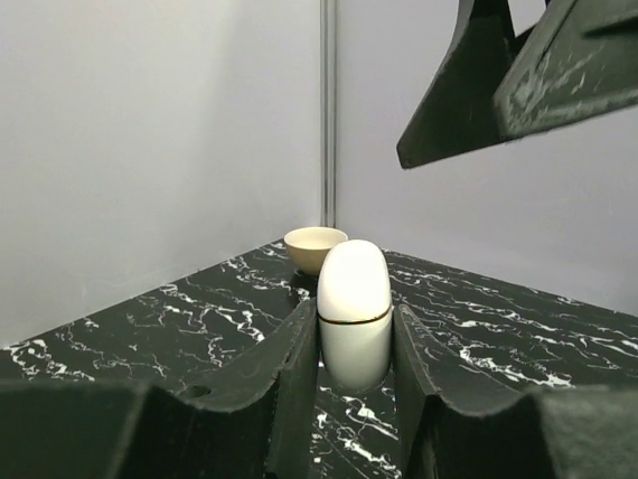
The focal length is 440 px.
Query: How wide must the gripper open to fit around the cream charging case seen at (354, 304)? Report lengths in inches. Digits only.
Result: 0.8
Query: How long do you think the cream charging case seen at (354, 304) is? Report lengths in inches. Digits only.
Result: 1.9
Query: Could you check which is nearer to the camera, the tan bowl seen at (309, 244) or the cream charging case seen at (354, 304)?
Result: cream charging case
